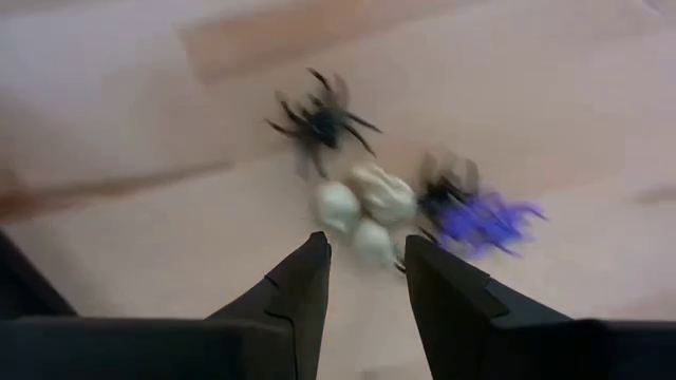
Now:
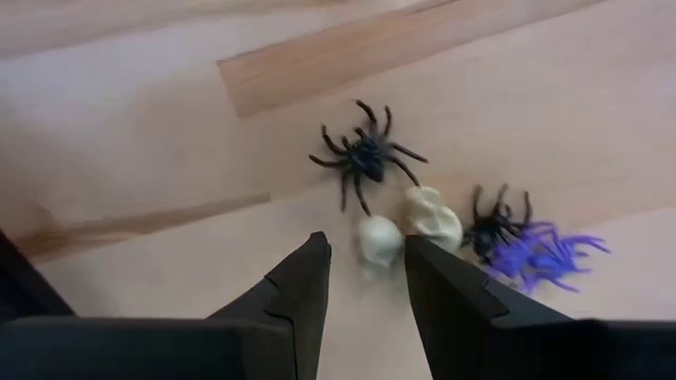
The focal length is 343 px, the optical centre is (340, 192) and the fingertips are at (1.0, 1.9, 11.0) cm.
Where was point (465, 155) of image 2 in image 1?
[414, 125]
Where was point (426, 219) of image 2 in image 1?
[381, 188]
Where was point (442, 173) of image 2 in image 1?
[393, 142]
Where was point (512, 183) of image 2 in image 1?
[458, 153]
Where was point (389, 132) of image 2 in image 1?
[344, 102]
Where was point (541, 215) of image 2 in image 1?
[487, 185]
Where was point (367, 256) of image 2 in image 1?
[324, 219]
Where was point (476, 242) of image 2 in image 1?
[429, 209]
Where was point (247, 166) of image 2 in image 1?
[210, 132]
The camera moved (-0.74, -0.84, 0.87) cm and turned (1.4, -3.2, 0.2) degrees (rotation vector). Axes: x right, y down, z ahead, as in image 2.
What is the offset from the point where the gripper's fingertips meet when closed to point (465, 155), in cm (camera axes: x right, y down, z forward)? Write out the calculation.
Match in image 1: (414, 125)
Lens distortion: small
Corrected for the turn = (414, 125) rotated by (-1.4, 3.2, -0.2) degrees = (434, 133)
Shift in x = 434 - 465 = -31 px
Pixels from centre = 434 - 340 = 94 px
Depth = (focal length · move right - pixels from centre · move ahead) / shift = (343 · (-0.74) - 94 · 0.87) / (-31) = (-253.82 - 81.78) / (-31) = -335.6 / (-31) = 10.8 cm
Right of the camera = (x - centre x) · depth / focal length = (465 - 340) · 10.8 / 343 = 3.9 cm
Down from the camera = (y - centre y) · depth / focal length = (155 - 192) · 10.8 / 343 = -1.2 cm
Offset = (right, down, depth) - fingertips = (3.9, -1.2, 10.8) - (1.0, 1.9, 11.0) = (2.9, -3.1, -0.2) cm
Between the fingers? no
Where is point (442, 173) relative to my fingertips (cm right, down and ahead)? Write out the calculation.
Match in image 1: (393, 142)
Lens distortion: small
Corrected for the turn = (393, 142) rotated by (-1.4, 3.2, -0.2) degrees = (412, 150)
Shift in x = 412 - 442 = -30 px
Pixels from centre = 412 - 340 = 72 px
Depth = (focal length · move right - pixels from centre · move ahead) / shift = (343 · (-0.74) - 72 · 0.87) / (-30) = (-253.82 - 62.64) / (-30) = -316.46 / (-30) = 10.5 cm
Right of the camera = (x - centre x) · depth / focal length = (442 - 340) · 10.5 / 343 = 3.1 cm
Down from the camera = (y - centre y) · depth / focal length = (173 - 192) · 10.5 / 343 = -0.6 cm
Offset = (right, down, depth) - fingertips = (3.1, -0.6, 10.5) - (1.0, 1.9, 11.0) = (2.1, -2.5, -0.5) cm
Between the fingers? no
